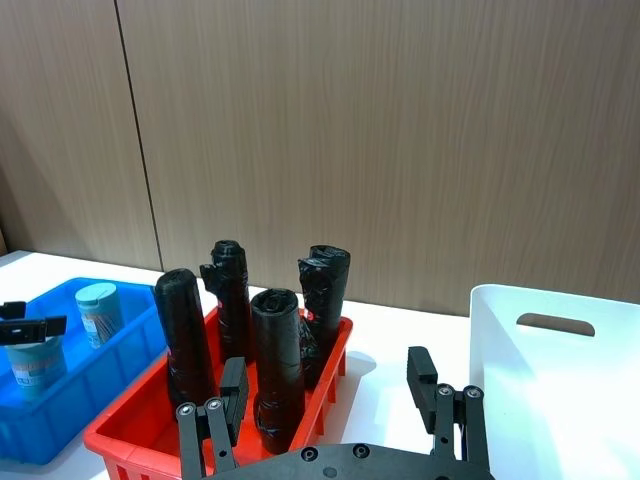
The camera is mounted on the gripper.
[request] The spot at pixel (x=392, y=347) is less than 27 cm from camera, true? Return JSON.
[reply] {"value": false}
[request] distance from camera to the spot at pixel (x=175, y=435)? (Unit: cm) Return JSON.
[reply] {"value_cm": 40.2}
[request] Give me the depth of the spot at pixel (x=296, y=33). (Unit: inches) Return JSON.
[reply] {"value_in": 20.9}
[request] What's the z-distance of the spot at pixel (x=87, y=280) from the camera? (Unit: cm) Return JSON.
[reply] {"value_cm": 57.6}
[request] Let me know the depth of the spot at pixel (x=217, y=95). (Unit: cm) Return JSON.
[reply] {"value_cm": 60.0}
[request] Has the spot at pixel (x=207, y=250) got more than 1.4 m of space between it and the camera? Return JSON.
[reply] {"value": false}
